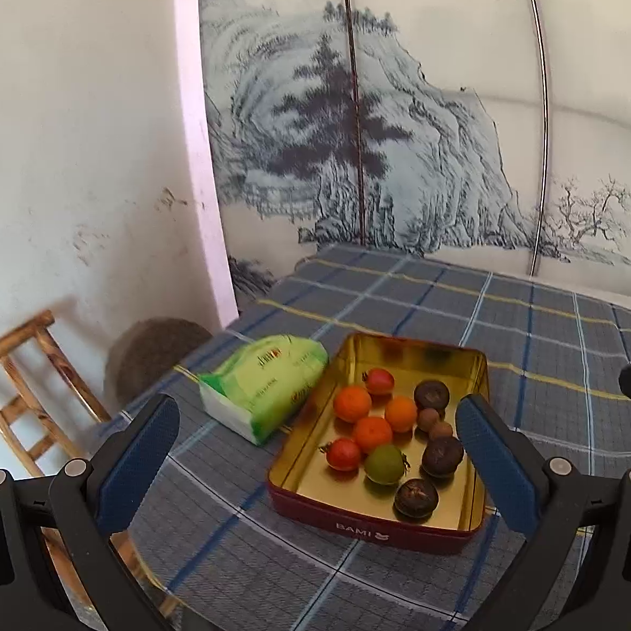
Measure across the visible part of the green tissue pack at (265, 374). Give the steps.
Real size: about 14.3 cm
Edges: (217, 422), (304, 337)
Size in pixels = sqrt((304 - 217)^2 + (422 - 337)^2) = 122 px
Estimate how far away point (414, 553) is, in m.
0.20
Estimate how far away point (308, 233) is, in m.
0.98
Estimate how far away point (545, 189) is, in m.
0.66
